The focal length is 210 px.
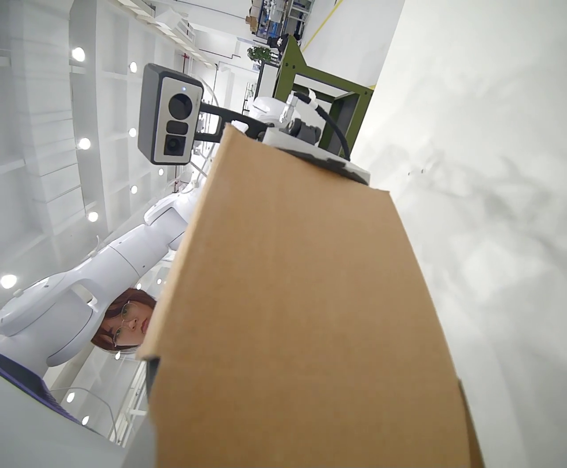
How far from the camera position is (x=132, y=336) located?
0.599m

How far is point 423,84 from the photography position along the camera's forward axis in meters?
0.280

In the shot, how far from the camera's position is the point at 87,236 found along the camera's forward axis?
422.5cm

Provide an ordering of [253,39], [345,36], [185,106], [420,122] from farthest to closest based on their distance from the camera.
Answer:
[253,39]
[345,36]
[420,122]
[185,106]

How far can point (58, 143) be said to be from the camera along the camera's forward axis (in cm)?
333.3

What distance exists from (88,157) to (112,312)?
4763 mm

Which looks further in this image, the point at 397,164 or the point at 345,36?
the point at 345,36

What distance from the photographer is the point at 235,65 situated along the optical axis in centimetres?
535.1

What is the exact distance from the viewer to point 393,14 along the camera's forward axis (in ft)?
4.821

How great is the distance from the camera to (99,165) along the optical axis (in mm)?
4102

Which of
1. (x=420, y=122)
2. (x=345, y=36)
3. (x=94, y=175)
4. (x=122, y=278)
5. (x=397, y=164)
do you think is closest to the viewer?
(x=420, y=122)

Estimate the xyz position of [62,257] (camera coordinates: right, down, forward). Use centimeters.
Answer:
(-389.7, 59.9, 377.1)

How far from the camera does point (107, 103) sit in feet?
12.832

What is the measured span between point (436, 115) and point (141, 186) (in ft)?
20.489

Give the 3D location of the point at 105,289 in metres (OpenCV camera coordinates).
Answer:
(-0.307, 0.119, 0.381)

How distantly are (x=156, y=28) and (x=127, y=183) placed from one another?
3433mm

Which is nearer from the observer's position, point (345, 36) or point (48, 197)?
point (345, 36)

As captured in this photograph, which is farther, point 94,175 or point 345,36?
point 94,175

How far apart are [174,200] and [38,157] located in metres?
4.439

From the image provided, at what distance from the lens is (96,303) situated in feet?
1.237

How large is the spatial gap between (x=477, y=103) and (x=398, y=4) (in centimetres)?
208.1

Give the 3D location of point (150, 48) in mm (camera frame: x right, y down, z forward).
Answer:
(-2690, -3904, 4451)

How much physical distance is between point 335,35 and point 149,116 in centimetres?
365.6
